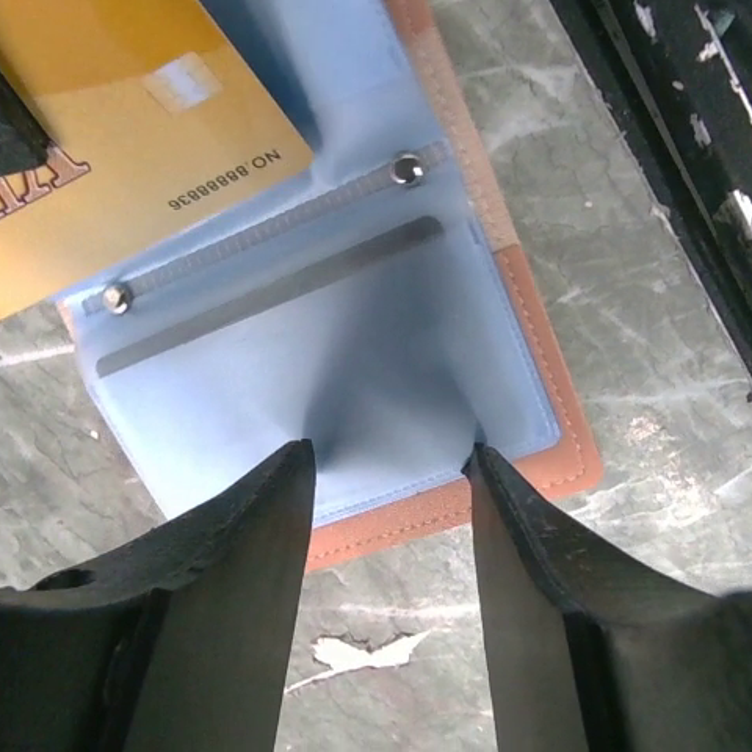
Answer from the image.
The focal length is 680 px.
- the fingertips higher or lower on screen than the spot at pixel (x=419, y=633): higher
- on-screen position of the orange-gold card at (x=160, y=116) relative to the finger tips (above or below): above
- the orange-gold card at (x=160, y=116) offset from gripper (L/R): 4 centimeters left
